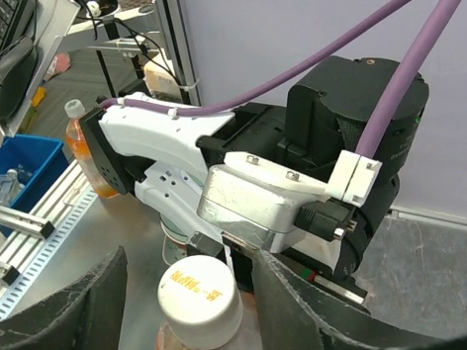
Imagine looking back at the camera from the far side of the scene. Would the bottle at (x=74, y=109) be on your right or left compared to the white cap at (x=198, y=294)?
right

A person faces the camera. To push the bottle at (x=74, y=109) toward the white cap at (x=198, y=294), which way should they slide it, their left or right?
left

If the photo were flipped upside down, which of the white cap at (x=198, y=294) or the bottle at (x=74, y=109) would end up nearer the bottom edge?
the bottle

